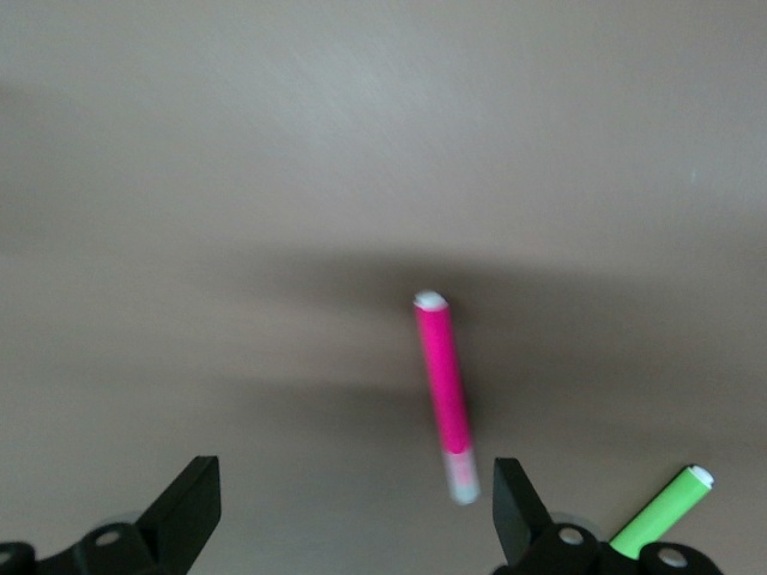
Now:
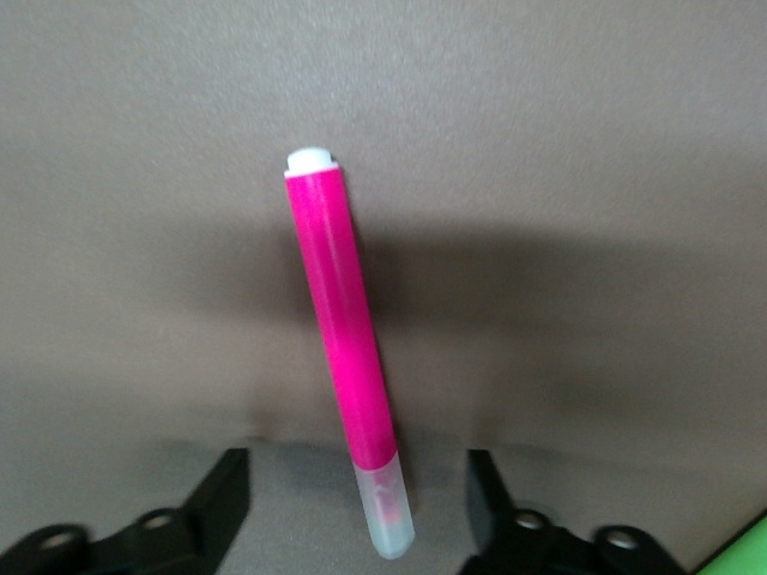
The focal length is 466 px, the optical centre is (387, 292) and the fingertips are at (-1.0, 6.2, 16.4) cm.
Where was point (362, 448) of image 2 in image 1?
[449, 442]
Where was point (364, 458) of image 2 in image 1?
[450, 447]
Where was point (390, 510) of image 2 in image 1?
[465, 477]
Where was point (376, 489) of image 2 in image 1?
[457, 465]
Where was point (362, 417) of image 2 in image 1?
[451, 429]
